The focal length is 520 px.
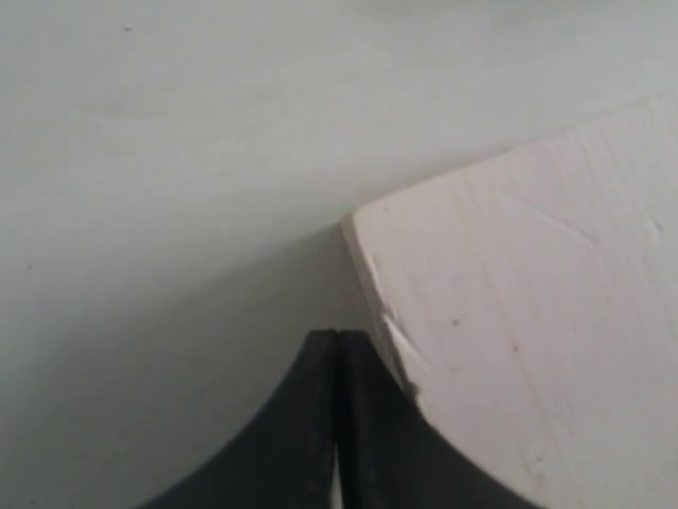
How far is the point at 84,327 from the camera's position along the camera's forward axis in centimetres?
16.5

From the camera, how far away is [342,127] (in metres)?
0.167

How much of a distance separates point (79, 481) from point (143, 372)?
3.9cm

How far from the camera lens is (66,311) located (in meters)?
0.165

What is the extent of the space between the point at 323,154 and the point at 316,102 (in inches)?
0.66

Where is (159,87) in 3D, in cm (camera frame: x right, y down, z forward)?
(-5.6, -4.5, 16.6)

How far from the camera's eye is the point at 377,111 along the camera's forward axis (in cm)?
16.7

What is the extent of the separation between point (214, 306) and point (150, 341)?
2.2 cm

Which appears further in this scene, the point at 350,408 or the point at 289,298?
the point at 289,298

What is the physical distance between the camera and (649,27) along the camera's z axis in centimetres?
16.9

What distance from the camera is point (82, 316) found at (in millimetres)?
165

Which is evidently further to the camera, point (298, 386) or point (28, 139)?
point (28, 139)

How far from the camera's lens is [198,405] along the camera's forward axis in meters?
0.165

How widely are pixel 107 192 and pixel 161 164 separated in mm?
19

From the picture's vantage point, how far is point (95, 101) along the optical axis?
16.6 cm

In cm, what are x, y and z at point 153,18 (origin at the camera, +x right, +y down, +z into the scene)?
(-5.8, -6.7, 16.7)

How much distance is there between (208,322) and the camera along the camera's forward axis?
16.5 centimetres

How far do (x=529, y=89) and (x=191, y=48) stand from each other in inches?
4.27

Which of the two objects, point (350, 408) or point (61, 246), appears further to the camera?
point (61, 246)

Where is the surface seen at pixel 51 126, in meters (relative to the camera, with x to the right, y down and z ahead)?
(-0.090, -0.033, 0.165)

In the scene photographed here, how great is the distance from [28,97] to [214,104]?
0.190 ft
